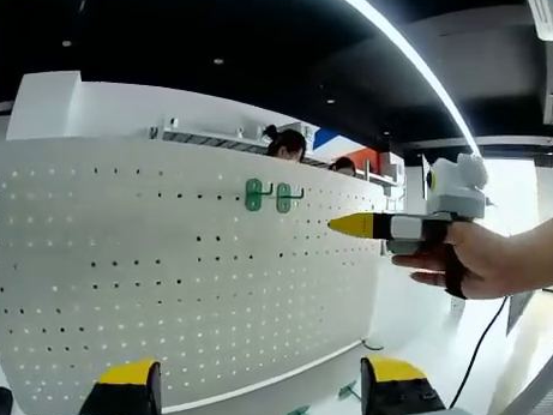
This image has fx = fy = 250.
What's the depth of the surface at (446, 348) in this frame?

The depth is 44.6 cm.

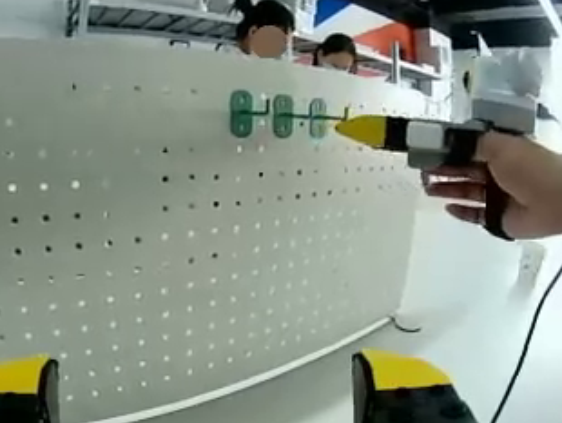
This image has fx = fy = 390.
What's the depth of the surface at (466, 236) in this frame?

The depth is 115.3 cm.

